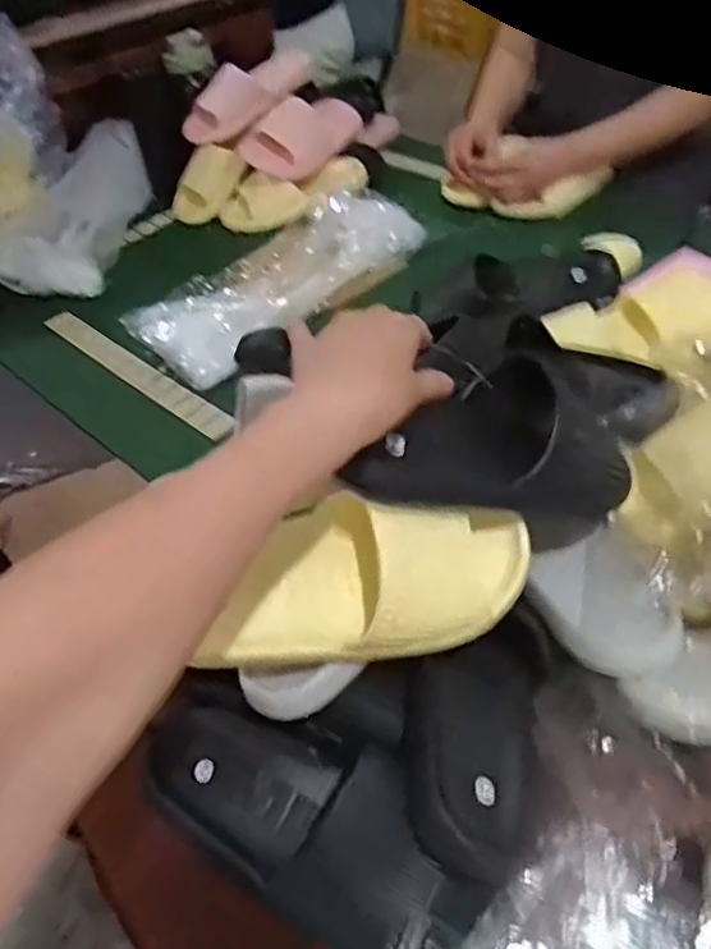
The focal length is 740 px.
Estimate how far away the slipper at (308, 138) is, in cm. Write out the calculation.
Opposite edges: (259, 171), (342, 101)
True size across the view ≈ 18.2 cm
Size in the image = √((342 - 259)² + (171 - 101)²) = 109 px
Distance from the camera = focal length × true size / size in the image = 740 × 18.2 / 109 = 123.6 cm
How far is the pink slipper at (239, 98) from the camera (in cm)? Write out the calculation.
Opposite edges: (186, 140), (299, 51)
True size across the view ≈ 23.9 cm
Size in the image = √((299 - 186)² + (140 - 51)²) = 144 px
Distance from the camera = focal length × true size / size in the image = 740 × 23.9 / 144 = 122.8 cm
